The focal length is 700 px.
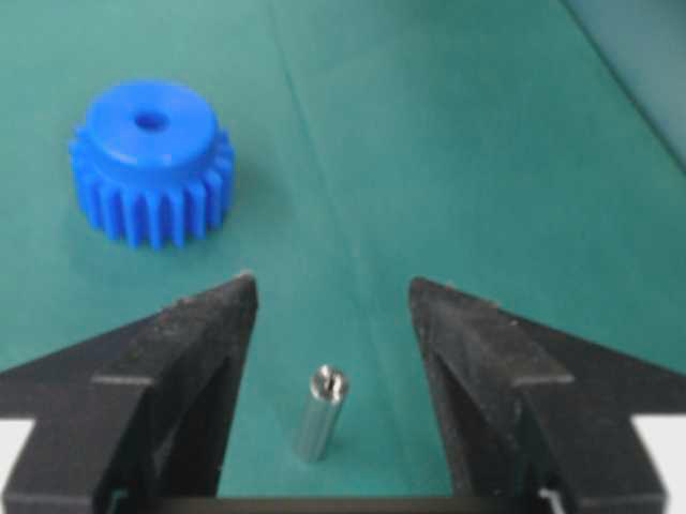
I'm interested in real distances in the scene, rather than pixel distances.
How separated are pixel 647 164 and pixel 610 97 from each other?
5.6 cm

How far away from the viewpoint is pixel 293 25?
0.410 meters

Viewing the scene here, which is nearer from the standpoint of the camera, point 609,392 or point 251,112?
point 609,392

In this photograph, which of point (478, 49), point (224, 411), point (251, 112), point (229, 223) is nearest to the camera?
point (224, 411)

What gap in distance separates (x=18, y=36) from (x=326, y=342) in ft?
0.779

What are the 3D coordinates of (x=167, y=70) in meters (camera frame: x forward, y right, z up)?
(0.367, -0.090, 0.104)

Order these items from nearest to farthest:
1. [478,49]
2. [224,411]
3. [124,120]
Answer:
[224,411]
[124,120]
[478,49]

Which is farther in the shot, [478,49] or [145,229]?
[478,49]

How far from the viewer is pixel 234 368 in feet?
0.451

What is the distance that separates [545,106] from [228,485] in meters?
0.280

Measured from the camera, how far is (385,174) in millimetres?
345

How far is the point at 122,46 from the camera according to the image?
37.3 centimetres

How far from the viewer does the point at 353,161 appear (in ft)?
1.136

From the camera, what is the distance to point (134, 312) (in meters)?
0.273

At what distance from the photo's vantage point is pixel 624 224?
35.0 centimetres

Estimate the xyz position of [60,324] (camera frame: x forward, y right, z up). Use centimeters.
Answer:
(26.5, -10.6, -2.2)

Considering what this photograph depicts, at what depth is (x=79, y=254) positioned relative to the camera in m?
0.286

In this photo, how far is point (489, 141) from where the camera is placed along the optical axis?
1.223 feet

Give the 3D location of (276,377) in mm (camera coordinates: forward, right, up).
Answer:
(266, -24, -42)

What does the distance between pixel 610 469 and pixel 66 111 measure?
1.048 ft

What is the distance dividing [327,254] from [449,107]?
132 mm

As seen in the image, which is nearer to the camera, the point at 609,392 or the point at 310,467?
the point at 609,392
